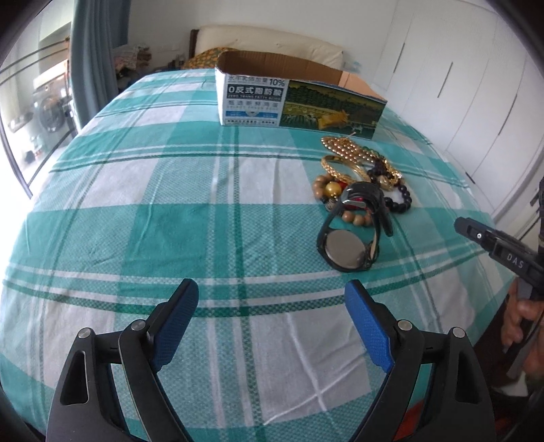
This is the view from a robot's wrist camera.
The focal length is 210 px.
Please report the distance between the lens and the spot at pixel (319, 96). 26.0cm
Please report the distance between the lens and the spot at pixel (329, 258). 15.7cm
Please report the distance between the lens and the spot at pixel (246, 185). 20.3cm
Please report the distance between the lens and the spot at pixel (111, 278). 12.0cm
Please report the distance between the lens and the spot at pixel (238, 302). 13.1cm
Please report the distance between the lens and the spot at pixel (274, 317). 12.9cm
